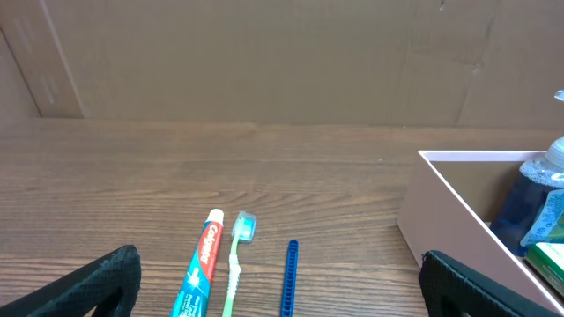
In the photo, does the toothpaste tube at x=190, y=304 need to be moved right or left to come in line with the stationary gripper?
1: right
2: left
1
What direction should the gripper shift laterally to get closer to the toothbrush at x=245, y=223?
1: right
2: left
2
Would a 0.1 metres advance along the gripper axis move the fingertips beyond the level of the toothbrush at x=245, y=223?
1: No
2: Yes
1
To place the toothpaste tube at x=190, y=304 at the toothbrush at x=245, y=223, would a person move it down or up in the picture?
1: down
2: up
2
